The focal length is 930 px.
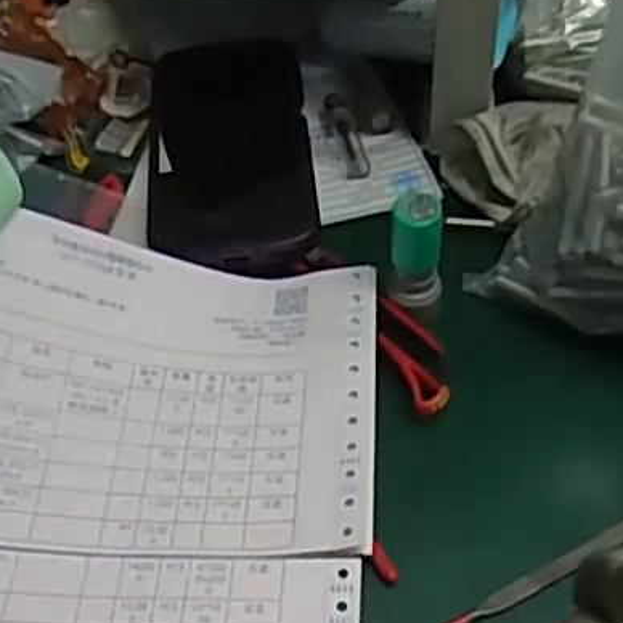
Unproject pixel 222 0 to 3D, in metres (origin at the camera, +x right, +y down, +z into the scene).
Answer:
(-0.052, -0.185, 0.581)

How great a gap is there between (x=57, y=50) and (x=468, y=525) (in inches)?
13.20

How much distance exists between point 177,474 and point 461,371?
0.538ft

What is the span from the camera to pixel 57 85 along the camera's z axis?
1.581 feet

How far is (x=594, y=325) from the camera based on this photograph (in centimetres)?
38.6

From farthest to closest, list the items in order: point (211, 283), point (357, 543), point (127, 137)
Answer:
point (127, 137), point (211, 283), point (357, 543)

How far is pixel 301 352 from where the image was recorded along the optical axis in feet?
1.31

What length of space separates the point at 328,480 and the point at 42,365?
126 mm

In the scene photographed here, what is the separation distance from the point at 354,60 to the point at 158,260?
7.94 inches

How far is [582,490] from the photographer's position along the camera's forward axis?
436mm

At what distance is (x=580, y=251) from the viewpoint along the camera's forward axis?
0.37 m

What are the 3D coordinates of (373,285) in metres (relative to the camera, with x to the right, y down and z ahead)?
(0.028, -0.011, 0.415)

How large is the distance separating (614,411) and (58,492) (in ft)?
0.82

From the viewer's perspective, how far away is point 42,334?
1.281ft

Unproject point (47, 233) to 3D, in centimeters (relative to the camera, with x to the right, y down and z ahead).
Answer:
(-11.0, -3.2, 40.5)

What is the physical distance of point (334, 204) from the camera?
0.48 meters

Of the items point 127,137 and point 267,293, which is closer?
point 267,293

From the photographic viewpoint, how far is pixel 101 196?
0.47 meters

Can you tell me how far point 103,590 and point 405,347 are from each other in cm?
15.4

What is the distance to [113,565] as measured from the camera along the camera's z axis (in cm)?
34.1

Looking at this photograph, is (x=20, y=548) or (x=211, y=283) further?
(x=211, y=283)

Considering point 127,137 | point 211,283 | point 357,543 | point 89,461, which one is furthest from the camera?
point 127,137
